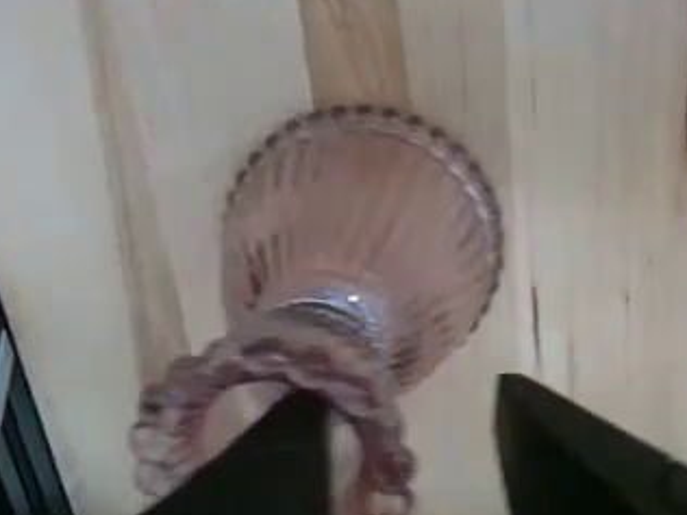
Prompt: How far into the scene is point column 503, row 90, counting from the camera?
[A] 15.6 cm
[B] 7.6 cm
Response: [A] 15.6 cm

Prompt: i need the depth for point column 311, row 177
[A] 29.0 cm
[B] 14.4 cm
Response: [B] 14.4 cm

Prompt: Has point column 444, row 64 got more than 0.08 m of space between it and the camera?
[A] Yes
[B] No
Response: [A] Yes

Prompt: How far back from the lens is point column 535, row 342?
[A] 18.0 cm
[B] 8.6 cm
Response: [A] 18.0 cm

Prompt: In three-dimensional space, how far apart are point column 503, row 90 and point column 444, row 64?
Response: 1.4 cm

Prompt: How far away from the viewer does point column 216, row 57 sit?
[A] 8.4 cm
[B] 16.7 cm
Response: [B] 16.7 cm

